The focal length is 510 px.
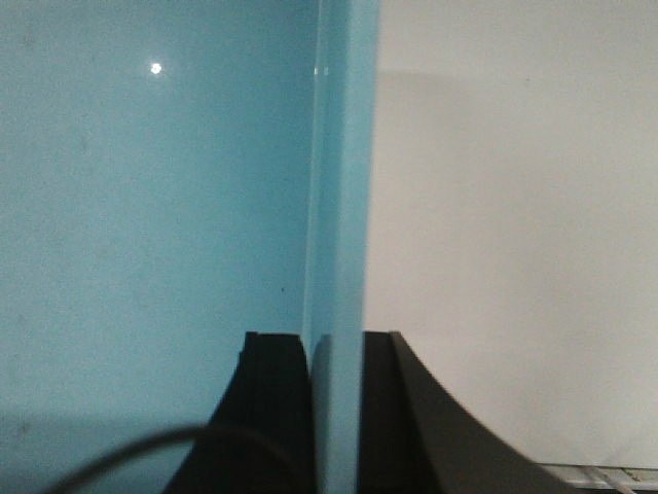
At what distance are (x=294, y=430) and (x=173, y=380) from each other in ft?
0.436

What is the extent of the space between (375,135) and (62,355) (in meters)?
0.210

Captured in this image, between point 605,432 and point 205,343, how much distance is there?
27.4 cm

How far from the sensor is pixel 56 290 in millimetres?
188

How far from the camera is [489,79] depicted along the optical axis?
0.308 m

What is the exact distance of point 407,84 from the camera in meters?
0.312

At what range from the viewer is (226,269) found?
19.5cm

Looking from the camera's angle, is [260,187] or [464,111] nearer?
[260,187]

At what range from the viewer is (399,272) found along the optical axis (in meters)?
0.316

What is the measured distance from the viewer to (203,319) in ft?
0.640

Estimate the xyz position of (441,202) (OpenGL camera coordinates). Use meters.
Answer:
(0.070, 0.017, -0.311)

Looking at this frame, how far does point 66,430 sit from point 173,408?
0.040 meters

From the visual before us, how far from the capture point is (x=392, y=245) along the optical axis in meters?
0.316

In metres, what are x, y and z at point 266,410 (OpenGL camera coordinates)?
(-0.010, -0.030, -0.084)

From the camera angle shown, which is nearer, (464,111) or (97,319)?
(97,319)

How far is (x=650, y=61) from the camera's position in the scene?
0.990 ft
